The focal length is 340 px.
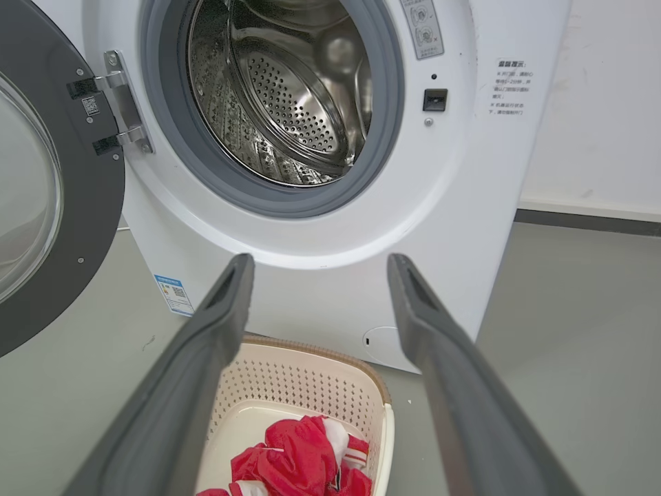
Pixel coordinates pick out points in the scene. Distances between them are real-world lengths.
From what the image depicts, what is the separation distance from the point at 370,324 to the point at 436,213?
231mm

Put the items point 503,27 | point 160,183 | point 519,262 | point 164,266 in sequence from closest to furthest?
1. point 503,27
2. point 160,183
3. point 164,266
4. point 519,262

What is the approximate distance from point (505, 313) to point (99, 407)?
0.827 meters

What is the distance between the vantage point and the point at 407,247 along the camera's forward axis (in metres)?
0.439

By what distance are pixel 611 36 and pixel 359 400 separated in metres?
0.877

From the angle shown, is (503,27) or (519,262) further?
(519,262)

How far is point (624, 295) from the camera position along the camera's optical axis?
0.752m

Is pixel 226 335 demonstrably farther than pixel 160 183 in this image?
No

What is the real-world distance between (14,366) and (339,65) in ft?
3.146

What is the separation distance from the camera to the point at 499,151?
0.341 metres

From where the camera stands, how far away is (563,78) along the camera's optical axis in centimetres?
76.3

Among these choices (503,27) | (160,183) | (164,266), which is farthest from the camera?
(164,266)

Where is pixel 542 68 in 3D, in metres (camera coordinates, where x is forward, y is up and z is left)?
(0.290, 0.153, -0.180)

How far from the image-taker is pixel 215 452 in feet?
1.731

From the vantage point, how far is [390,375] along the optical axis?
0.630 meters

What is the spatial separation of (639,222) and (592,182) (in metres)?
0.174

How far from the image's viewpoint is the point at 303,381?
548mm

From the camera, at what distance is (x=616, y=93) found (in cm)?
75.2

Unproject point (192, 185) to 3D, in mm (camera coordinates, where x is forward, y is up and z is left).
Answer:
(521, 98, 217)

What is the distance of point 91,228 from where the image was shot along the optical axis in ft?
1.463

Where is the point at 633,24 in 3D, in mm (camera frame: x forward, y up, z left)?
(675, 451, -612)

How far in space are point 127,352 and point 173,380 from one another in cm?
78.7

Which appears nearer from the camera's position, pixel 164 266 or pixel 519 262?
pixel 164 266
